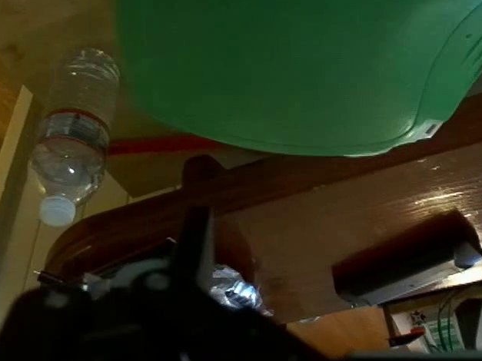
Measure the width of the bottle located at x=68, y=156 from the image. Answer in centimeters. Roughly 5.8 centimeters.
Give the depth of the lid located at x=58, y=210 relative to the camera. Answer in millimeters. Roughly 469 millimeters.
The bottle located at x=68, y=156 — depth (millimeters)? Roughly 484 millimeters.
